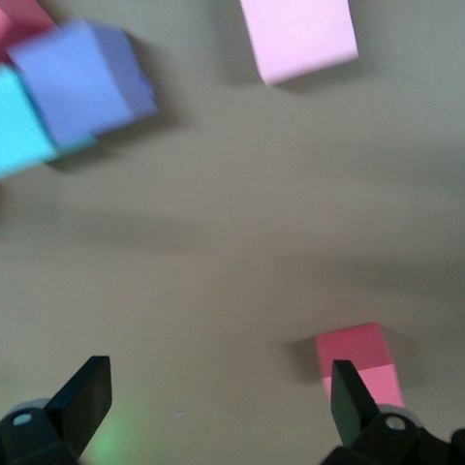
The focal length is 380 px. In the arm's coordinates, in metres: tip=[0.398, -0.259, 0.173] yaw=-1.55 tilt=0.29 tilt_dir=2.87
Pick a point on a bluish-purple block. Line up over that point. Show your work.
Bluish-purple block: pixel (88, 86)
Where the gripper would land: (251, 232)
Offset right in the picture ≈ -0.100 m
Offset up in the picture ≈ 0.123 m
Picture right, in the arm's axes = (cos(yaw), sin(yaw)) = (cos(-1.55), sin(-1.55)) = (0.021, -1.000)
Picture up, in the arm's axes = (-sin(yaw), cos(yaw)) = (1.000, 0.021)
Move = offset right × picture right + offset up × picture up = -0.100 × (0.021, -1.000) + 0.123 × (1.000, 0.021) = (0.121, 0.103) m
New position = tip + move = (0.398, -0.259) + (0.121, 0.103) = (0.519, -0.156) m
Distance to move = √(0.121² + 0.103²) = 0.159 m
Lined up to begin with (within 0.02 m)? 0.159 ≥ 0.02, so no
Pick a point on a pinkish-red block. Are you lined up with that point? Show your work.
Pinkish-red block: pixel (361, 344)
Where the gripper would land: (251, 232)
Offset right in the picture ≈ 0.102 m
Offset up in the picture ≈ -0.097 m
Picture right, in the arm's axes = (cos(yaw), sin(yaw)) = (cos(-1.55), sin(-1.55)) = (0.021, -1.000)
Picture up, in the arm's axes = (-sin(yaw), cos(yaw)) = (1.000, 0.021)
Move = offset right × picture right + offset up × picture up = 0.102 × (0.021, -1.000) + (-0.097) × (1.000, 0.021) = (-0.095, -0.104) m
New position = tip + move = (0.398, -0.259) + (-0.095, -0.104) = (0.303, -0.363) m
Distance to move = √((-0.095)² + (-0.104)²) = 0.141 m
Lined up (within 0.02 m)? 0.141 ≥ 0.02, so no
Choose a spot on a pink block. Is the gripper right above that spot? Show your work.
Pink block: pixel (298, 36)
Where the gripper would land: (251, 232)
Offset right in the picture ≈ 0.034 m
Offset up in the picture ≈ 0.148 m
Picture right, in the arm's axes = (cos(yaw), sin(yaw)) = (cos(-1.55), sin(-1.55)) = (0.021, -1.000)
Picture up, in the arm's axes = (-sin(yaw), cos(yaw)) = (1.000, 0.021)
Move = offset right × picture right + offset up × picture up = 0.034 × (0.021, -1.000) + 0.148 × (1.000, 0.021) = (0.149, -0.031) m
New position = tip + move = (0.398, -0.259) + (0.149, -0.031) = (0.547, -0.290) m
Distance to move = √(0.149² + (-0.031)²) = 0.152 m
Lined up (within 0.02 m)? 0.152 ≥ 0.02, so no
